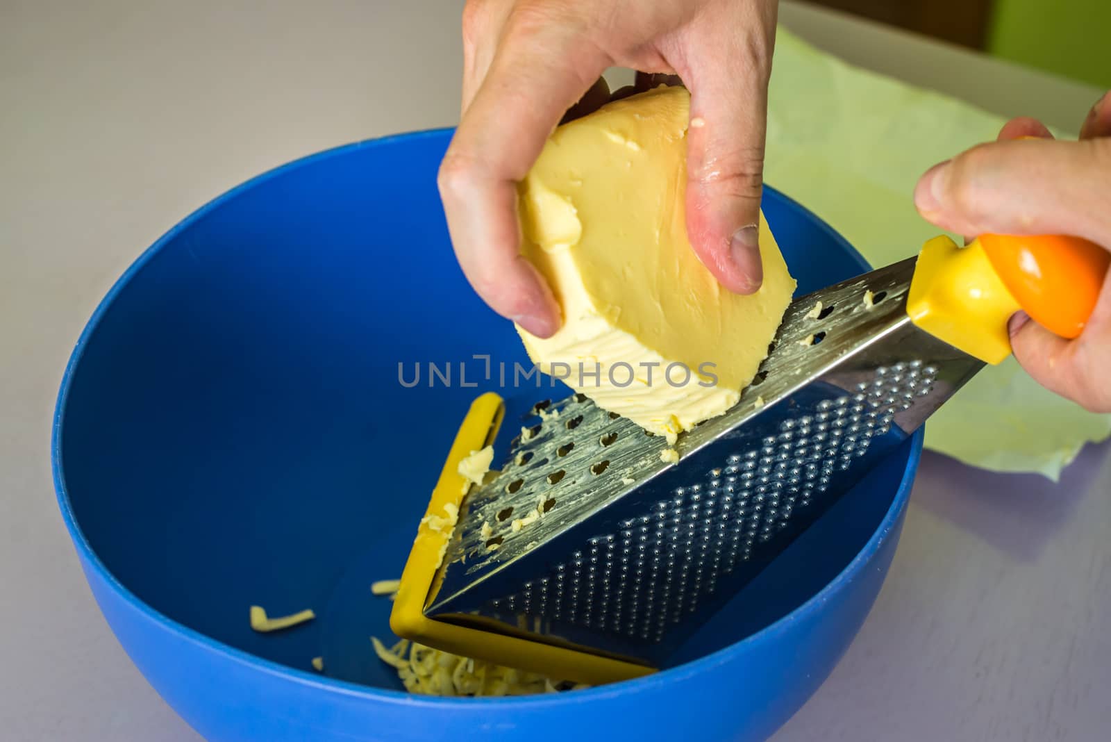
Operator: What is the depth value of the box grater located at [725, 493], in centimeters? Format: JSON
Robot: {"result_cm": 41.8}
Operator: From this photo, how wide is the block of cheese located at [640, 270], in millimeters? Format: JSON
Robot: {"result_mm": 90}
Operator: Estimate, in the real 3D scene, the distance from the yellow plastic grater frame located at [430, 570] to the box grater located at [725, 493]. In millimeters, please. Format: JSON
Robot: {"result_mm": 106}
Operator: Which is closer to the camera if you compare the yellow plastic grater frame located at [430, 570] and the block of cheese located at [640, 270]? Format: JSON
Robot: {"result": "block of cheese"}
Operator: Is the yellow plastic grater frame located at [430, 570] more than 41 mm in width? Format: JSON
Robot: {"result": true}
